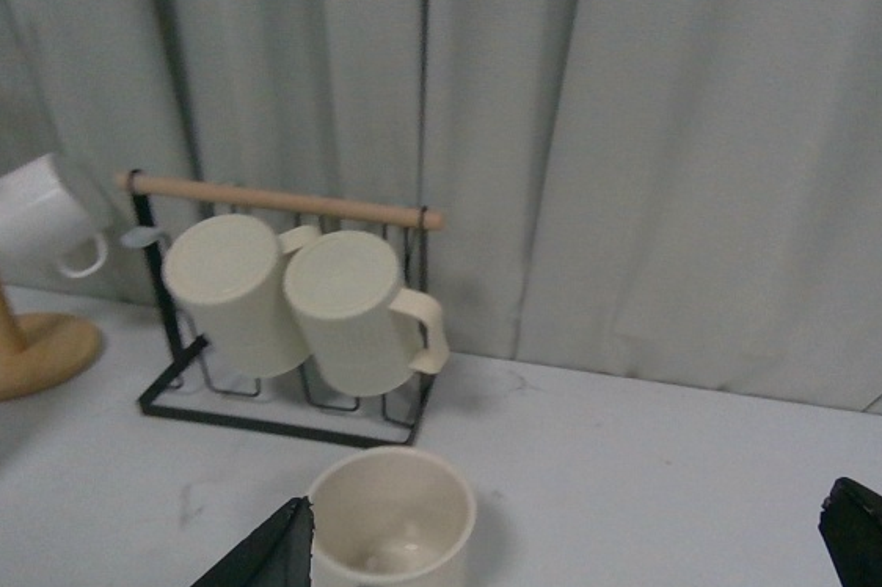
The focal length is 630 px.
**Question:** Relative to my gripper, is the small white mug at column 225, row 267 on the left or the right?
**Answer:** Left.

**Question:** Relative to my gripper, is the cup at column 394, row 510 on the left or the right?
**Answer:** Left.

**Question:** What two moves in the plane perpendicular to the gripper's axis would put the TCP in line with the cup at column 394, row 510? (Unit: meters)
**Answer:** Left: 0.073 m; down: 0.223 m.

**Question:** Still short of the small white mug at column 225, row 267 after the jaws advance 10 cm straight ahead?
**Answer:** Yes.

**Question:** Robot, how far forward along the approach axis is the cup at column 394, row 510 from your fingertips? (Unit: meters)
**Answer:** 0.232 m.

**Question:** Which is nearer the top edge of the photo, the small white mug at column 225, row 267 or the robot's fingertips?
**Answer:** The small white mug at column 225, row 267.

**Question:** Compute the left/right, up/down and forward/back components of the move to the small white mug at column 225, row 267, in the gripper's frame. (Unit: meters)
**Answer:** Left: 0.179 m; down: 0.078 m; forward: 0.298 m.

